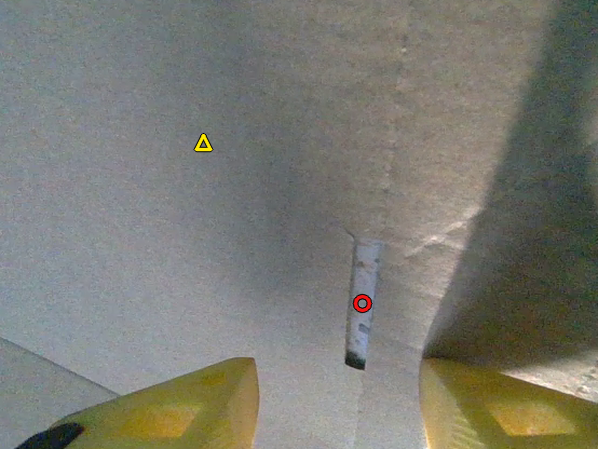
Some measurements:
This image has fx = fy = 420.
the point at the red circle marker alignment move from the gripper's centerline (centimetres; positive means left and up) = -0.5, 1.5
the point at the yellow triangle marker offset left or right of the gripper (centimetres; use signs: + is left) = 2.8
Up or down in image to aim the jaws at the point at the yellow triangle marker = up
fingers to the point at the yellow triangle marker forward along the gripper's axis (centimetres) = 1.6
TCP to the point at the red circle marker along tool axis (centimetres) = 0.6
